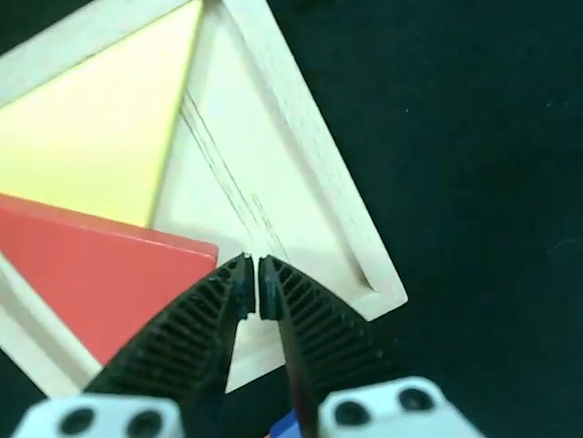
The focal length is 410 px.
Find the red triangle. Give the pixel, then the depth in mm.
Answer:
(92, 284), 126 mm

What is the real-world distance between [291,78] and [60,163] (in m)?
0.071

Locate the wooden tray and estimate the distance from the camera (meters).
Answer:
(319,155), 0.131 meters

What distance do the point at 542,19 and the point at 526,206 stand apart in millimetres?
62

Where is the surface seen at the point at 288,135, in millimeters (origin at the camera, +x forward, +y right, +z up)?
(128, 1, 24)

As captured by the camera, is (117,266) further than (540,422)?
No

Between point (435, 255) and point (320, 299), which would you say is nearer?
point (320, 299)

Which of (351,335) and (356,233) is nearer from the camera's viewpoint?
(351,335)

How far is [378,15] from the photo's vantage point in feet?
0.404

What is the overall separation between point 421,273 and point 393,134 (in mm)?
53

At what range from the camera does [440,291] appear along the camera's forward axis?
0.508 feet

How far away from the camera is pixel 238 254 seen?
0.138 meters

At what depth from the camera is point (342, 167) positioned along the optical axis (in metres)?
0.133

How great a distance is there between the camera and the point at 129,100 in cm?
11.6

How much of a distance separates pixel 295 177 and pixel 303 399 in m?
0.068

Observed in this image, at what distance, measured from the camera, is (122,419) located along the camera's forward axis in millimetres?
71

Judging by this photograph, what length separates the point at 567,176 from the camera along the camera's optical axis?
147 mm

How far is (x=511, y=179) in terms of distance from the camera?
0.475 feet

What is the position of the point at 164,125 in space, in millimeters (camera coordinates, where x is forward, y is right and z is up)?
(119, -35, 25)
